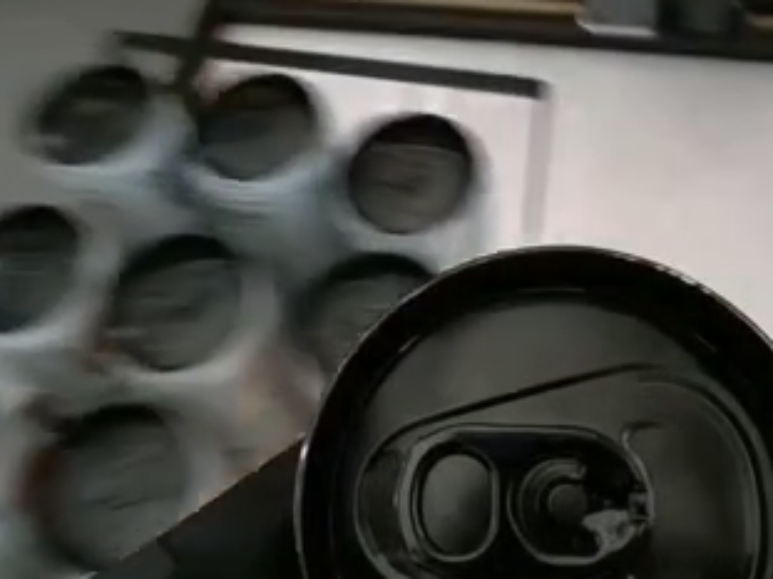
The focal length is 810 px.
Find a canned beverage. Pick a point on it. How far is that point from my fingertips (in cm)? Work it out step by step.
Where the fingertips would meet: at (519, 471), depth ≈ 11.0 cm
Canned beverage: at (406, 202), depth ≈ 28.8 cm
Ahead = object depth − fingertip depth = 28.8 − 11.0 = 17.8 cm
Right of the fingertips ≈ -2.4 cm
Down from the fingertips ≈ -6.5 cm
Straight-line distance = √(ahead² + right² + down²) = √(17.8² + (-2.4)² + (-6.5)²) = 19.1 cm
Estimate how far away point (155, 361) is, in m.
0.260
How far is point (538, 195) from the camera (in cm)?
53.6
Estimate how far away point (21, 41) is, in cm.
186.0
